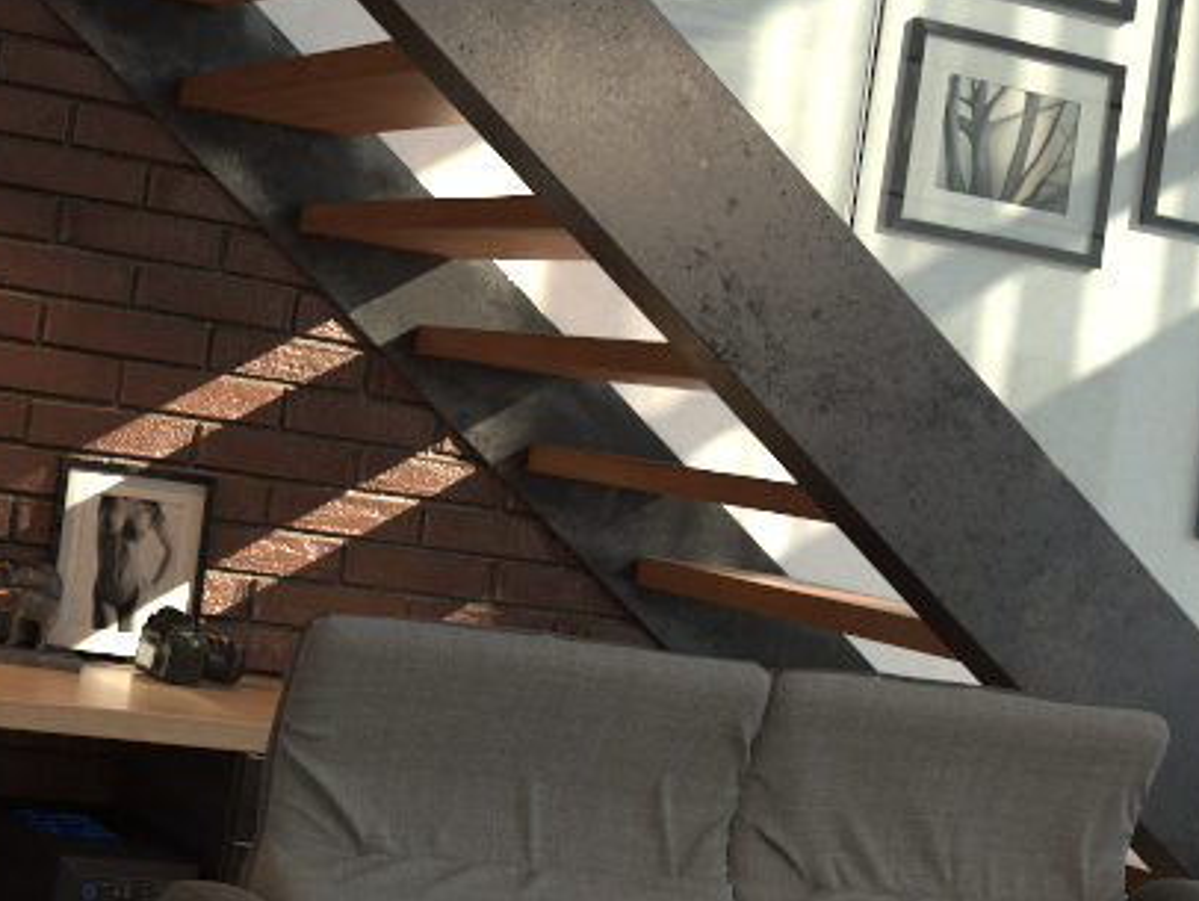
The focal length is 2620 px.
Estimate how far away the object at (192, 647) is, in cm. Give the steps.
Edge pixels: (141, 629), (237, 681)
Real size ≈ 17.8 cm
Size in the image = √((237 - 141)² + (681 - 629)²) = 109 px
Depth = focal length × real size / size in the image = 2620 × 17.8 / 109 = 427.9 cm
